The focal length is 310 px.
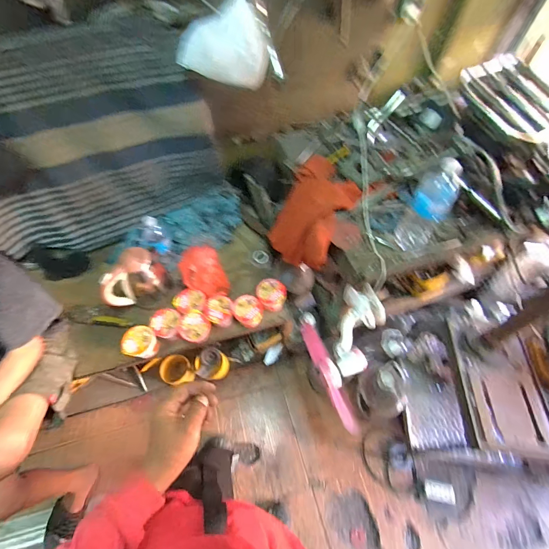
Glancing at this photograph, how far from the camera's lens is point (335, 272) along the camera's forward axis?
3.592 ft

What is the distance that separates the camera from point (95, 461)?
123.4 centimetres

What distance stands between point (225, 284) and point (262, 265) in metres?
0.157

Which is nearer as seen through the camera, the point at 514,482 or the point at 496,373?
the point at 496,373

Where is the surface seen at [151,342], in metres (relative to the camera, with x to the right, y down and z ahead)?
(-0.376, 0.208, 0.938)

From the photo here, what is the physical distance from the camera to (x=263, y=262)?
45.06 inches

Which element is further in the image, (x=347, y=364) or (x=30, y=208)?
(x=30, y=208)

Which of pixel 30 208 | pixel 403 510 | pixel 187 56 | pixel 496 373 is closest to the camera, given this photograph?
pixel 187 56

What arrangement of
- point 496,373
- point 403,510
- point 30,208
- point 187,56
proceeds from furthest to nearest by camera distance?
point 403,510 → point 30,208 → point 496,373 → point 187,56

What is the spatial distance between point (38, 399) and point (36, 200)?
64.0cm

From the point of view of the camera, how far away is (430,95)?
3.480ft

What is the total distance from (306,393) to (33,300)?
3.373 ft

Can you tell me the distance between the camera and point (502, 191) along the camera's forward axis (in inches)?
31.83

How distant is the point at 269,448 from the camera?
3.931 feet

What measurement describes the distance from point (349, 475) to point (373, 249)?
0.894 meters

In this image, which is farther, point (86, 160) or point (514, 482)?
point (514, 482)

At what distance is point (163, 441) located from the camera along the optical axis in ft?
1.239

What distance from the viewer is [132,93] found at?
2.846 feet

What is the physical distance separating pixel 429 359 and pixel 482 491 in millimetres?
509

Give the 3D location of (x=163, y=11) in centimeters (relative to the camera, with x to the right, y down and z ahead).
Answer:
(-27.7, -65.2, 76.1)

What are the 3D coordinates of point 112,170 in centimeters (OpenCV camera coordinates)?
(-54.3, -34.9, 102.4)

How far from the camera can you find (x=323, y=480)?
1144 mm

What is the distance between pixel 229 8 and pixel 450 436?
140.5 cm
